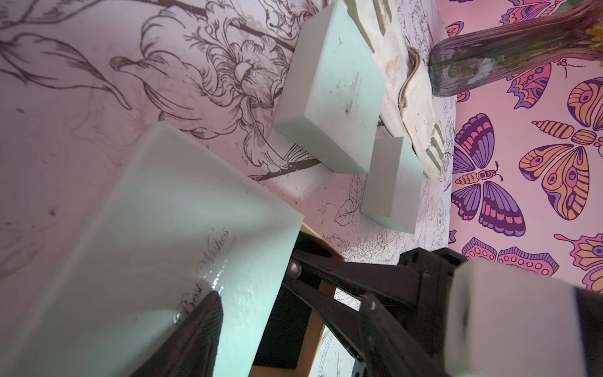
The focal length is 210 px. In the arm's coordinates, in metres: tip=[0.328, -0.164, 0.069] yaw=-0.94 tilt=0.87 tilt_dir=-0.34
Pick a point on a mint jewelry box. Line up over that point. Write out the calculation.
Mint jewelry box: pixel (163, 228)
Going straight down, the gripper lands at: (260, 286)
Gap right in the image ~ -0.043 m
Gap up in the image ~ 0.035 m
Image right, in the arm's axes = (cos(yaw), sin(yaw)) = (cos(-0.94), sin(-0.94)) = (0.590, -0.808)
Image up, in the arm's axes = (-sin(yaw), cos(yaw)) = (0.808, 0.590)
Move = gap right * image right + gap up * image up = -0.043 * (0.590, -0.808) + 0.035 * (0.808, 0.590) = (0.003, 0.055) m
Goal = tip + move = (0.328, -0.164) + (0.003, 0.055) = (0.331, -0.109) m
Distance to move = sqrt(0.003**2 + 0.055**2) = 0.055 m
Lined up to begin with (within 0.02 m)? 0.055 >= 0.02, so no
